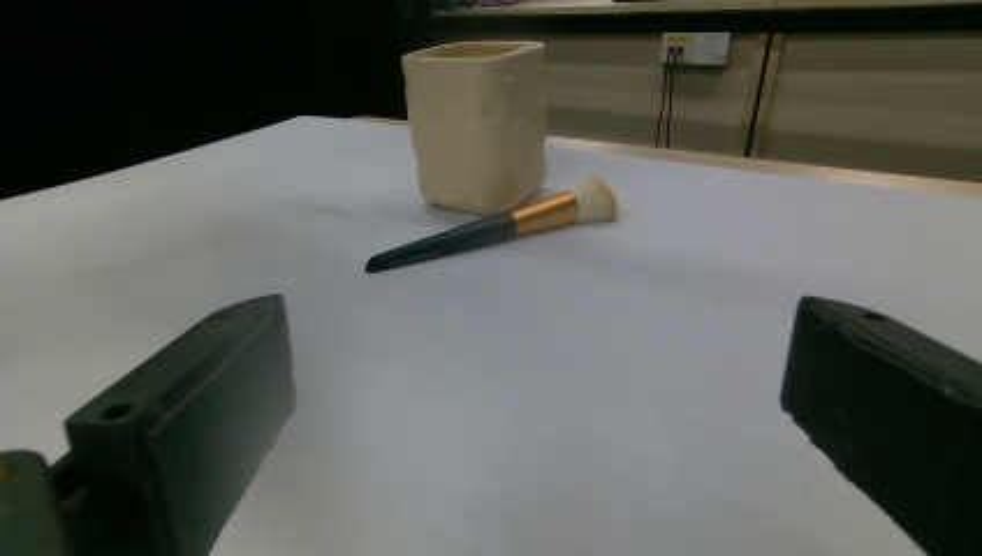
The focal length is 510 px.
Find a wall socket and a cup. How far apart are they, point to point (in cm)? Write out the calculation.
Wall socket: at (705, 47), depth ≈ 131.8 cm
Cup: at (475, 79), depth ≈ 31.0 cm
Offset across the image ≈ 75.2 cm
Depth offset = 131.8 - 31.0 = 100.8 cm
Straight-line distance = sqrt(offset across the image^2 + depth offset^2) = sqrt(75.2^2 + 100.8^2) = 125.8 cm
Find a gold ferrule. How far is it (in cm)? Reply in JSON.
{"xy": [554, 214], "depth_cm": 33.4}
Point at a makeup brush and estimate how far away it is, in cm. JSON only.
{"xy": [587, 202], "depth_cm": 33.8}
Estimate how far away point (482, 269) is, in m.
0.302
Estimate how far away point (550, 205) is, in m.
0.334
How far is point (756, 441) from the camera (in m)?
0.181
